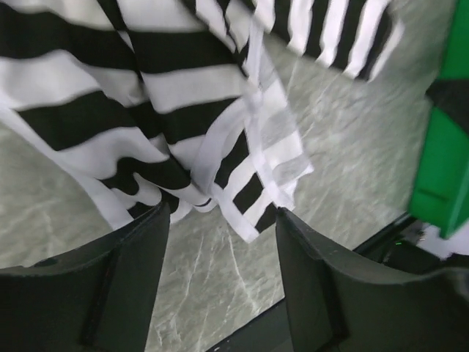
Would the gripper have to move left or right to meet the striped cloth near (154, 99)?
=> left
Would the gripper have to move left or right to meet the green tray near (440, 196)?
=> right
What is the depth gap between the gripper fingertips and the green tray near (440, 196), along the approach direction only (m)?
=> 0.148 m
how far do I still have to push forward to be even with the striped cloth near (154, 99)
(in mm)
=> 37 mm
